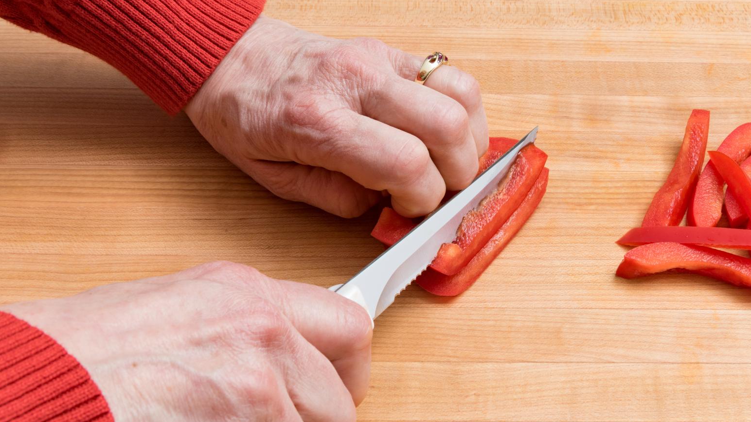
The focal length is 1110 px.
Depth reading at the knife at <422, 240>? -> roughly 18.1 in
